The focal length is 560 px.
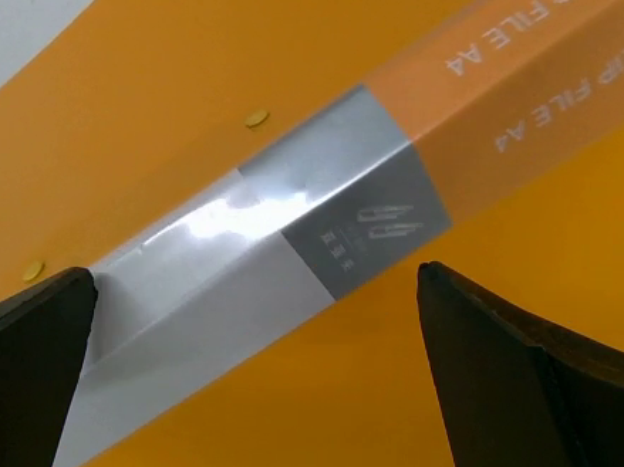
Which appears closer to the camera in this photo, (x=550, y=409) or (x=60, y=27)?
(x=550, y=409)

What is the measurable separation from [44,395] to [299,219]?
73 millimetres

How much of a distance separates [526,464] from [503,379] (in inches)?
0.53

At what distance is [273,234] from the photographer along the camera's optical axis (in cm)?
15.0

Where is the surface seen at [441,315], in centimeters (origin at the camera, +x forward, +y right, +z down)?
(13.2, 2.9, 1.9)

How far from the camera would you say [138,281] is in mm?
157

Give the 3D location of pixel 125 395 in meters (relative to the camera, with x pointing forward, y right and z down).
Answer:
(0.162, -0.054, 0.047)

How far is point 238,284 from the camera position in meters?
0.153

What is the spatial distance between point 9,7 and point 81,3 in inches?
3.04

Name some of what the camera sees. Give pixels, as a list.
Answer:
- orange clip file [245,29]

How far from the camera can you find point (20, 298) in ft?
0.376

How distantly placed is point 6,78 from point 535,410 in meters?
0.435

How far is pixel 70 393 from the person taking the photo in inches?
5.19

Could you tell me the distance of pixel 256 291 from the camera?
0.156m

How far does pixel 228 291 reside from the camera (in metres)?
0.153

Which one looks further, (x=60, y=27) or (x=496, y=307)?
(x=60, y=27)

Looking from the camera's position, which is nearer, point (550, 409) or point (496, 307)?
point (550, 409)

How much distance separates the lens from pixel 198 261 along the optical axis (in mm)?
154
